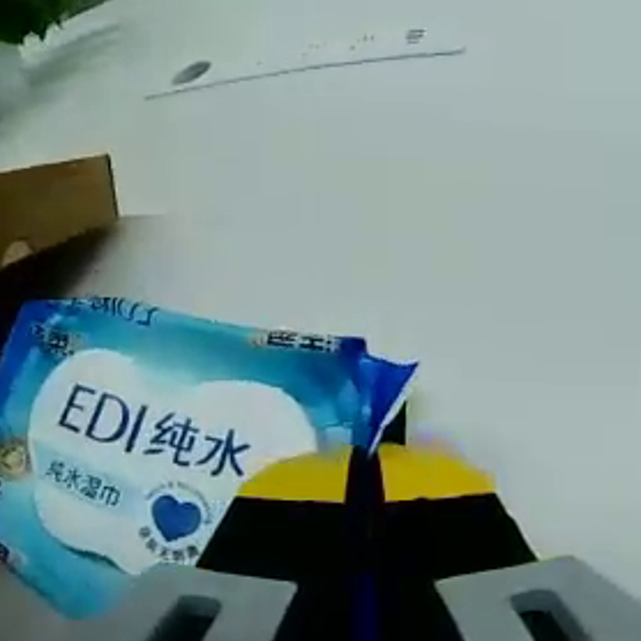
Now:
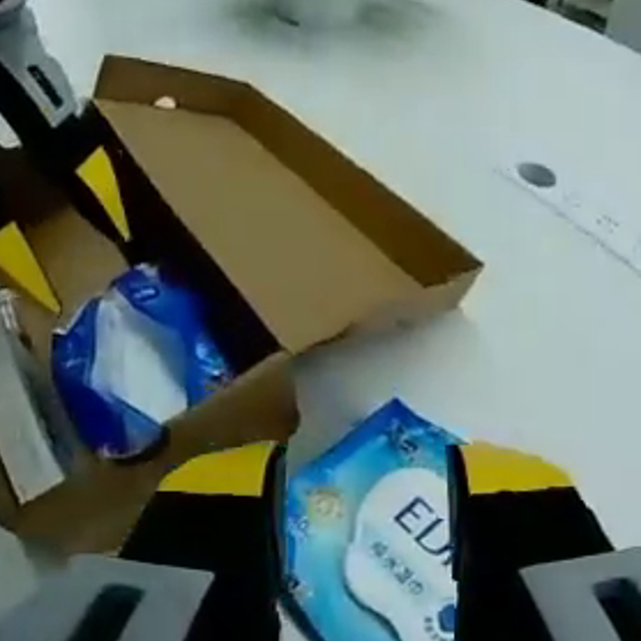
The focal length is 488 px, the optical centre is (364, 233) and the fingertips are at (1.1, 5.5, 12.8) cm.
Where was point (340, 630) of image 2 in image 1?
[70, 590]
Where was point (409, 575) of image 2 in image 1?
[97, 483]
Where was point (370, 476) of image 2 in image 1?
[32, 395]
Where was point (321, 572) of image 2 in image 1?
[27, 530]
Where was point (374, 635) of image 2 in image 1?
[101, 579]
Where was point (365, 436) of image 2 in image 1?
[16, 359]
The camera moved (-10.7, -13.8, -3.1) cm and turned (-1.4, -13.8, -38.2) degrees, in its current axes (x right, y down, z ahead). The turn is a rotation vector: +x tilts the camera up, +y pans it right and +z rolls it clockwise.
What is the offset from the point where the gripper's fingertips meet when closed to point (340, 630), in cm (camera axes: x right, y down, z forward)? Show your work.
Match in image 1: (70, 590)
Lens distortion: too large to triangulate
Estimated depth: about 16.3 cm
Right of the camera: about -1.1 cm
Down from the camera: about 17.7 cm
Offset = (right, down, depth) - fingertips = (-1.1, 17.7, 16.3) - (1.1, 5.5, 12.8) = (-2.2, 12.2, 3.5) cm
Between the fingers? no
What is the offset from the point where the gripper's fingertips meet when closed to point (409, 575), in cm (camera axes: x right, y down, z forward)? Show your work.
Match in image 1: (97, 483)
Lens distortion: too large to triangulate
Estimated depth: about 18.0 cm
Right of the camera: about 2.0 cm
Down from the camera: about 15.4 cm
Offset = (right, down, depth) - fingertips = (2.0, 15.4, 18.0) - (1.1, 5.5, 12.8) = (0.9, 9.9, 5.2) cm
Between the fingers? no
